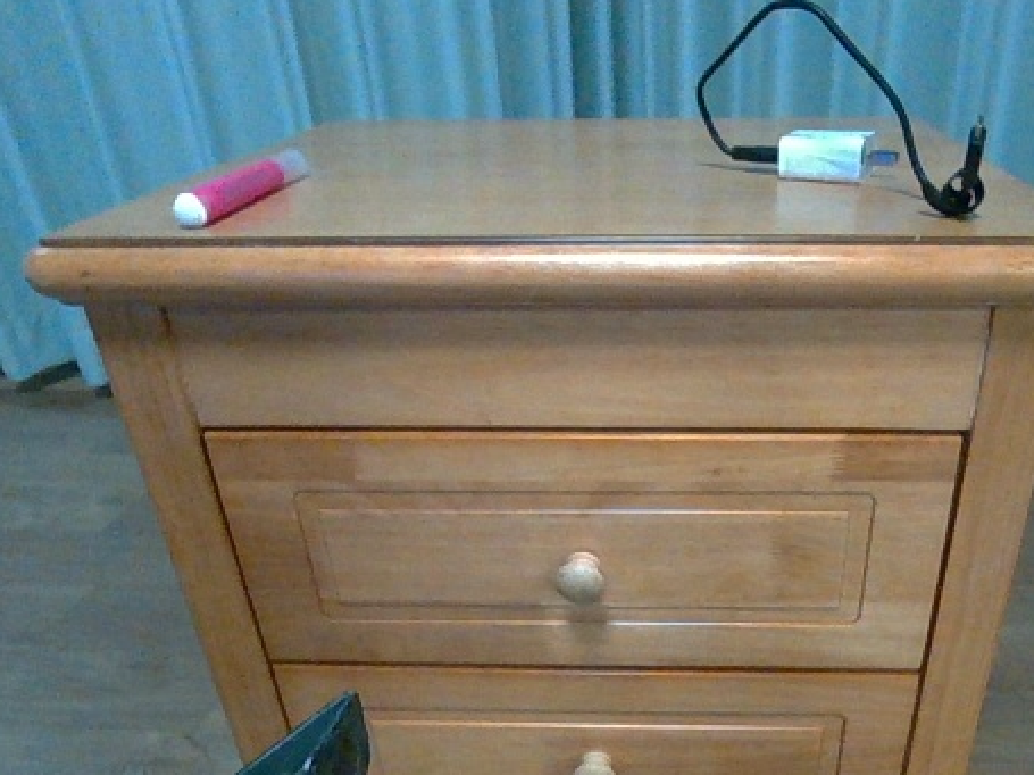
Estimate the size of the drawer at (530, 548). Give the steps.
True size ≈ 36.8 cm
Endpoints: (236, 547), (941, 551)
Size in the image = √((941 − 236)² + (551 − 547)²) = 705 px
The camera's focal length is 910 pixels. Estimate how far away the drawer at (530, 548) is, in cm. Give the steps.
Depth = focal length × true size / size in the image = 910 × 36.8 / 705 = 47.5 cm
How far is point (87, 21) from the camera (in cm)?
121.0
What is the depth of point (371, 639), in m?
0.506
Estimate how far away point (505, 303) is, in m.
0.399
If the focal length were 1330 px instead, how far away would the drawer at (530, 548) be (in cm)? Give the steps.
Depth = focal length × true size / size in the image = 1330 × 36.8 / 705 = 69.4 cm
